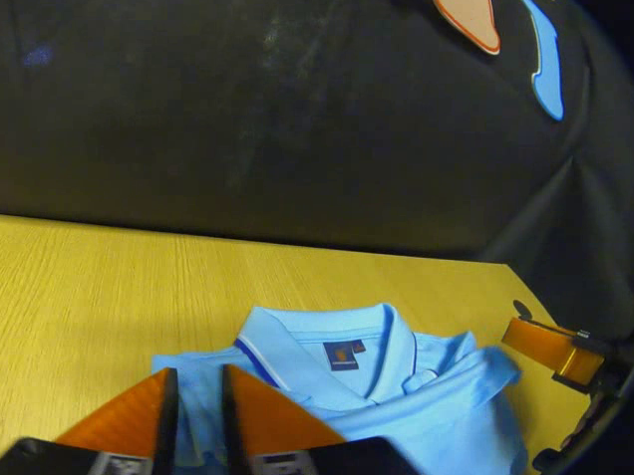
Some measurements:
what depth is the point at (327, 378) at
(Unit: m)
Approx. 0.197m
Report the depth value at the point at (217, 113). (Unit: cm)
Approx. 20.0cm
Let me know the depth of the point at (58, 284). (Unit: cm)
Approx. 16.3cm
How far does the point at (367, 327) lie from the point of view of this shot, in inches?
Approx. 10.2in
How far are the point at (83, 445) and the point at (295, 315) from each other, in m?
Approx. 0.185m
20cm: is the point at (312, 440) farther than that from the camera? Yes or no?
No
